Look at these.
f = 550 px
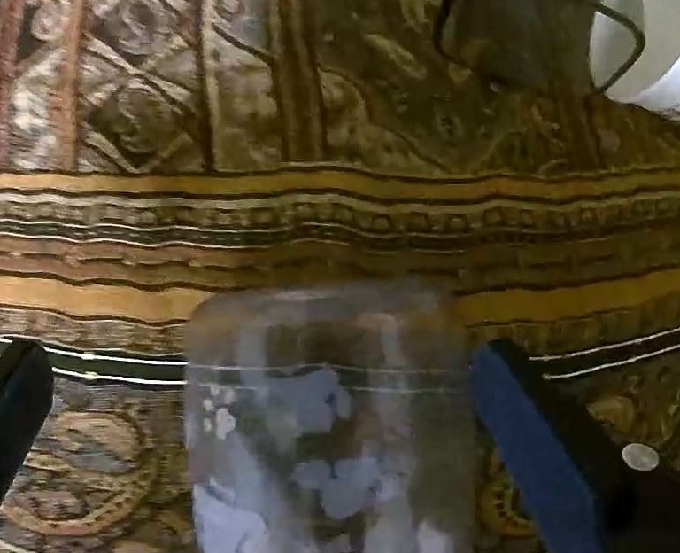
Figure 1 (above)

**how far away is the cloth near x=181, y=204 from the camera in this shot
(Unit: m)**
Approx. 0.172 meters.

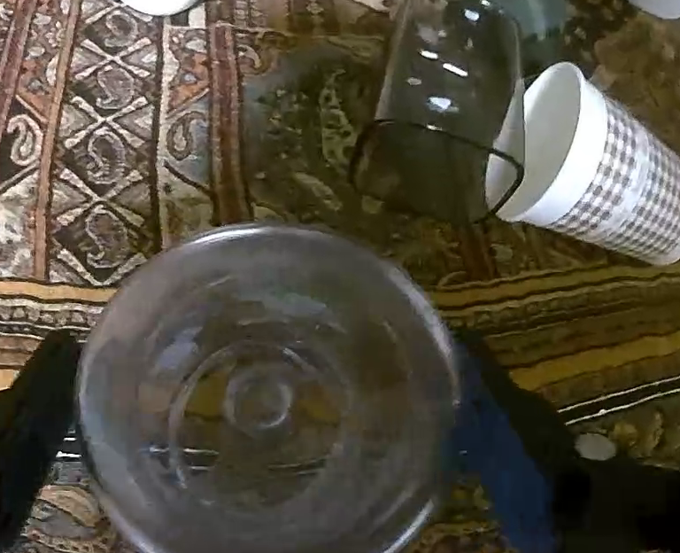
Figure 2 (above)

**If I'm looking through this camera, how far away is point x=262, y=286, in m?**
Approx. 0.106 meters.

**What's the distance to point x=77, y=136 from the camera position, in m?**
Approx. 0.221 meters.

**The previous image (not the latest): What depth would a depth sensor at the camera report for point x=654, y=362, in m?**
Approx. 0.178 meters.

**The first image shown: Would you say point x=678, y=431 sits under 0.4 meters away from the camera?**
Yes.

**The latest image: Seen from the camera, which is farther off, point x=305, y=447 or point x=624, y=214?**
Point x=624, y=214.

